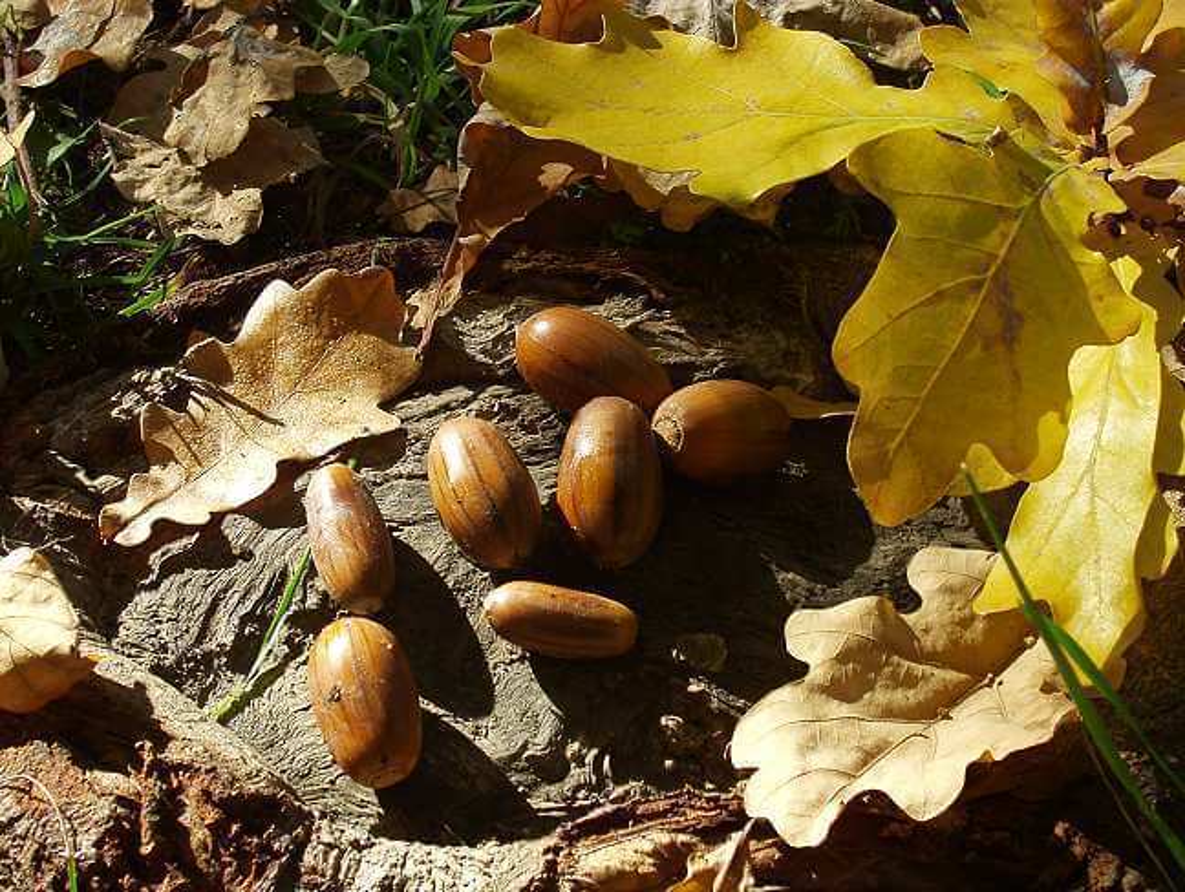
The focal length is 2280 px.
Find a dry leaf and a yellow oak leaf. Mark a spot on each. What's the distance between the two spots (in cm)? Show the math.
Dry leaf: at (896, 702), depth ~ 34.3 cm
Yellow oak leaf: at (1098, 496), depth ~ 33.0 cm
Gap in the image plane ~ 4.2 cm
Depth gap = 34.3 - 33.0 = 1.3 cm
Total distance = sqrt(gap in the image plane**2 + depth gap**2) = sqrt(4.2**2 + 1.3**2) = 4.4 cm
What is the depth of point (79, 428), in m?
0.386
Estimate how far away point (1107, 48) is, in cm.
34.2
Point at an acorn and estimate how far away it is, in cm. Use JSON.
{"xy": [611, 481], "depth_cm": 36.0}
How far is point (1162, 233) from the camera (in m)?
0.346
